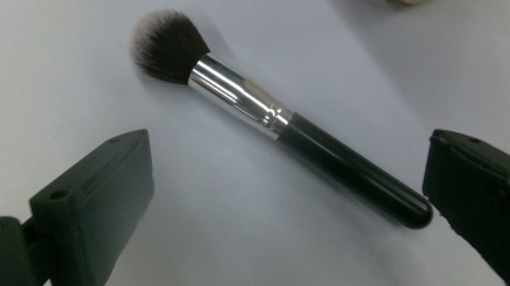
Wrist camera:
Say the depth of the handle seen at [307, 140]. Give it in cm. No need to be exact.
14 cm.
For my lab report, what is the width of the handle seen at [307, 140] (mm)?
15 mm.
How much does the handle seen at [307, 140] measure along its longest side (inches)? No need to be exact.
3 in.
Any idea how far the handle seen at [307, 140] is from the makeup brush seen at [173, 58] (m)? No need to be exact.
0.07 m.
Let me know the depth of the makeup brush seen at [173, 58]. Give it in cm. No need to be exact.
14 cm.
